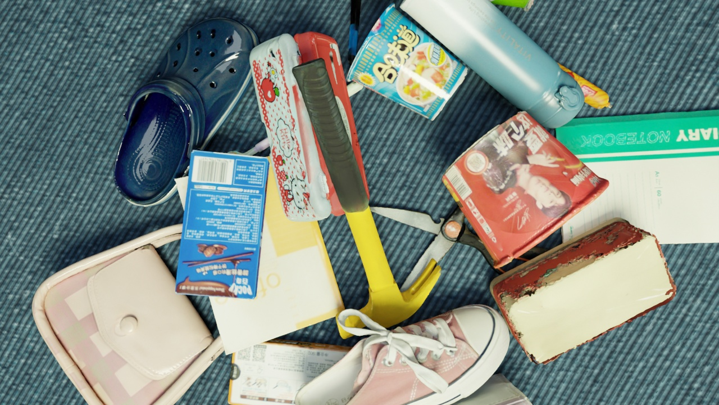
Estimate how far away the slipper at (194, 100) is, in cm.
60.0
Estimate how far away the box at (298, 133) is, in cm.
57.9
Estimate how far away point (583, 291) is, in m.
0.502
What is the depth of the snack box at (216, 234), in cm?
56.8
